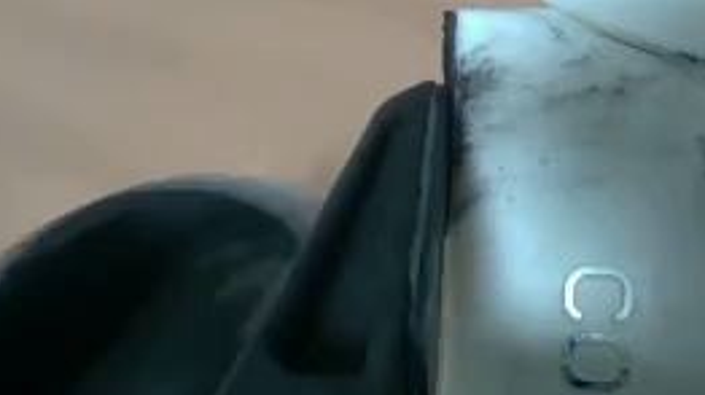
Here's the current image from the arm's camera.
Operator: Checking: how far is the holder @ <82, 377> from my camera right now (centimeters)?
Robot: Maybe 31 centimeters.
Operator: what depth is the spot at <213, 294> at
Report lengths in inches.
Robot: Roughly 12 inches from the viewpoint.
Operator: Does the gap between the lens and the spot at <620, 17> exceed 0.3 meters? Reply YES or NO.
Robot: NO
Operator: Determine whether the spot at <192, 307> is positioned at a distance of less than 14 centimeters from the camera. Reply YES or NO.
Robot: NO
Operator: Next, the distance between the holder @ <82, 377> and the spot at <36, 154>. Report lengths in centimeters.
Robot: Around 42 centimeters.
